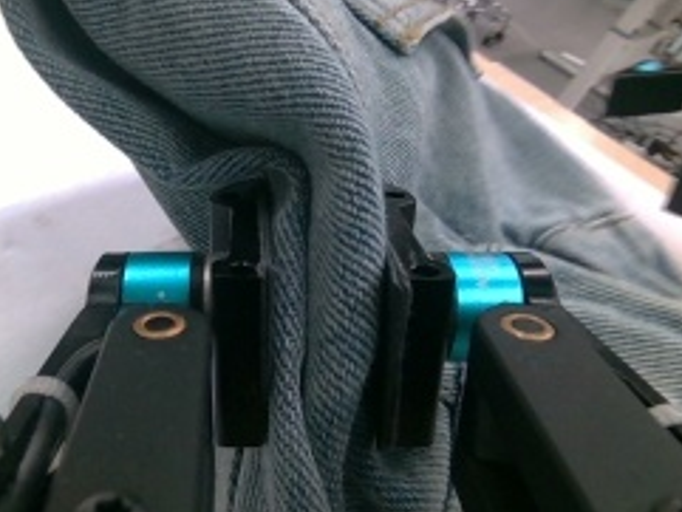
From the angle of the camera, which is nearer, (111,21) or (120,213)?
(111,21)

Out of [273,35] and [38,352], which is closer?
[273,35]

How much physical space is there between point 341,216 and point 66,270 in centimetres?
12.4

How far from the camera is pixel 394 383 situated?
0.294 ft

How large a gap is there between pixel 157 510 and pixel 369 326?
47mm

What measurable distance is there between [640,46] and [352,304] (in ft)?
10.334

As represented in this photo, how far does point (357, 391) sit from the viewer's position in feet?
0.297

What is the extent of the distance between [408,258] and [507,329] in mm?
20

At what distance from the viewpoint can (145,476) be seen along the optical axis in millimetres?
51

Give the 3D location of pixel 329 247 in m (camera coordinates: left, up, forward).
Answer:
(0.002, 0.001, 0.089)

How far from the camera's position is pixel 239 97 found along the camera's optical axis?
0.283 feet

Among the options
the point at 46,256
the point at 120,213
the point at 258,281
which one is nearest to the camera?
the point at 258,281

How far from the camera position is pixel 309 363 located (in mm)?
90

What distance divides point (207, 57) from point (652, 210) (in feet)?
1.351

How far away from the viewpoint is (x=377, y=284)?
9.0 centimetres

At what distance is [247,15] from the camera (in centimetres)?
8.5

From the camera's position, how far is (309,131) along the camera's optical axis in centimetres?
8.7

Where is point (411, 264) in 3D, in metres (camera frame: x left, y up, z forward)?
(-0.010, -0.001, 0.089)

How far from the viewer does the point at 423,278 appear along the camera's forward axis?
0.283ft

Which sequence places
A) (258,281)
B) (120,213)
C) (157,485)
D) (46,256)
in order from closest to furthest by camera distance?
(157,485) → (258,281) → (46,256) → (120,213)

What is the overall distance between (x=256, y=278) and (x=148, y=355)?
0.073 feet

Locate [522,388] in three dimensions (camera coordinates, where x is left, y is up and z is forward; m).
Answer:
(-0.018, -0.013, 0.065)

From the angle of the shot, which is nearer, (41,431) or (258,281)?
(41,431)
